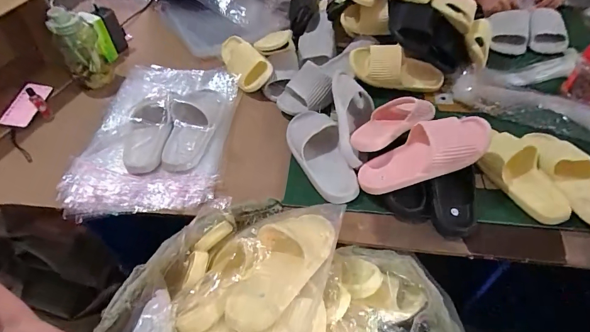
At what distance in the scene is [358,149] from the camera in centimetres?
73.4

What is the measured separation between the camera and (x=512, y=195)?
70.3 centimetres

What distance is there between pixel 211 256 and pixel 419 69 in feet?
2.245

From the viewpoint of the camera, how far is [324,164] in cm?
78.1

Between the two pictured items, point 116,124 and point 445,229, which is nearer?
point 445,229

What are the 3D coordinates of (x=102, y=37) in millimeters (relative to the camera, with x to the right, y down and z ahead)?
(-596, -398, 1110)

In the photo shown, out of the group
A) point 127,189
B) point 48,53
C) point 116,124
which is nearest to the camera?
point 127,189

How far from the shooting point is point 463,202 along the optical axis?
0.688 m

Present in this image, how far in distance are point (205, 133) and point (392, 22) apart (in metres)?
0.572

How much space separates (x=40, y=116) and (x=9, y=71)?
9.48 inches

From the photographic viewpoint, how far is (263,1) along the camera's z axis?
132.3 centimetres

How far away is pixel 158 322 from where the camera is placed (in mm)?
509

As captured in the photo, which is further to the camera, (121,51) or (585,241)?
(121,51)

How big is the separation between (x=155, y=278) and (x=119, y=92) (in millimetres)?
597

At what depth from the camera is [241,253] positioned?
1.863ft

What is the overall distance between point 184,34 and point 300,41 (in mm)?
404

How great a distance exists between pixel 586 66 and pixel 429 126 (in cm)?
45.2

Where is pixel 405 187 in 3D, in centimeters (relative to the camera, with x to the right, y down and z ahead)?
(21.3, 4.2, 69.3)

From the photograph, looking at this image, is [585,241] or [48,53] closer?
[585,241]

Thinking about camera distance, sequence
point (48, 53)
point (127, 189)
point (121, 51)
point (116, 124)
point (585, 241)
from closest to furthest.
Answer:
point (585, 241) < point (127, 189) < point (116, 124) < point (48, 53) < point (121, 51)

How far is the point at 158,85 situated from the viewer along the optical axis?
101.3cm

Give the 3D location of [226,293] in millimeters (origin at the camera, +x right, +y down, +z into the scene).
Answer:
(-97, 181, 509)

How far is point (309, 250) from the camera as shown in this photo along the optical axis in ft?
1.864
